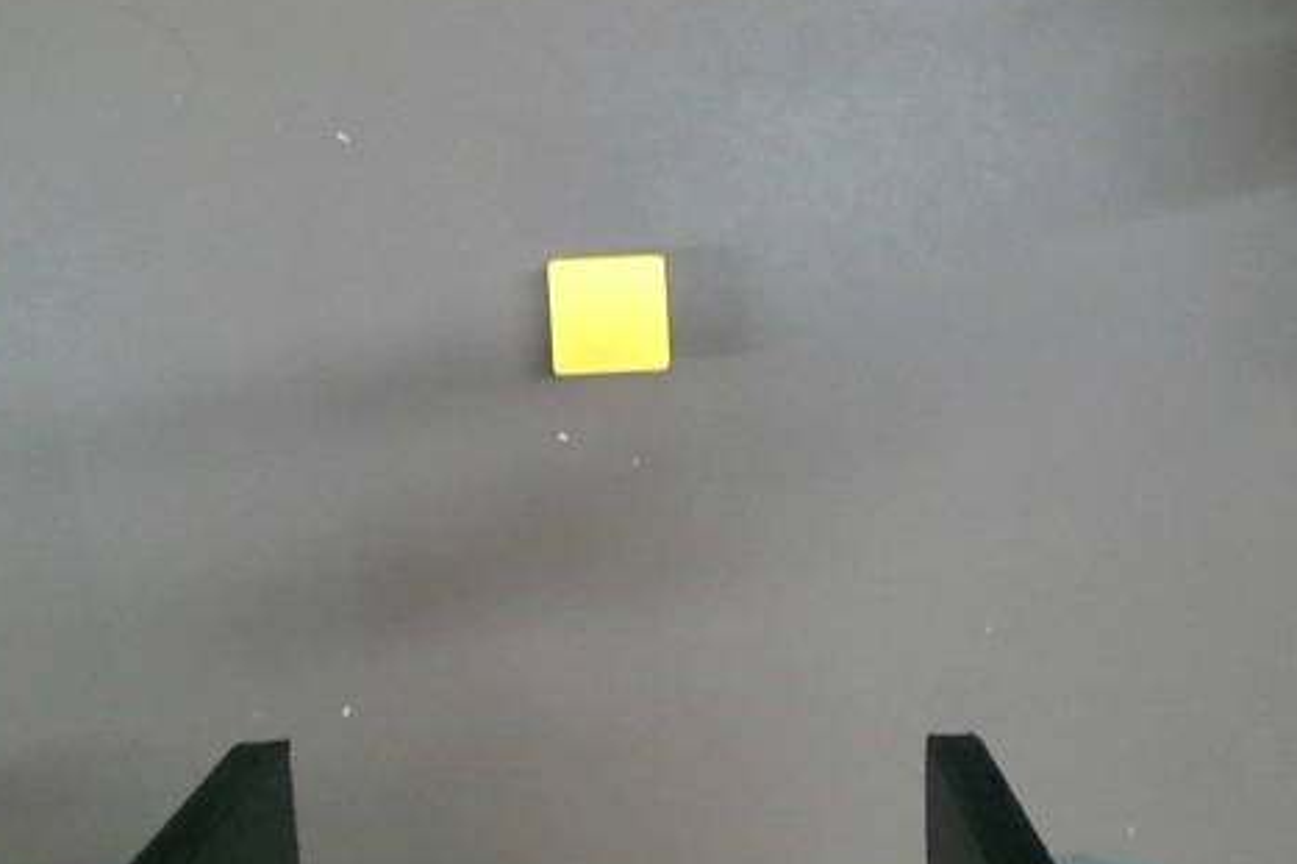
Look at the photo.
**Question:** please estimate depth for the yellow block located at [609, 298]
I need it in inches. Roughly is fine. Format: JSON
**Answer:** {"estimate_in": 18}

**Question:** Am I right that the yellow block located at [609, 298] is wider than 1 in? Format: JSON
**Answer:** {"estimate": true}

